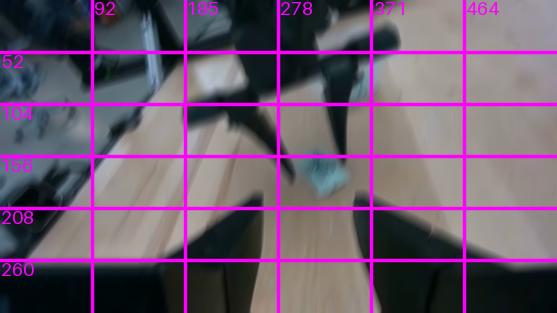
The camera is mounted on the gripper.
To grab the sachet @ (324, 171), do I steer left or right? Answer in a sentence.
I'd say right.

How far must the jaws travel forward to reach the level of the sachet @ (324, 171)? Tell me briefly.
Around 15.4 cm forward.

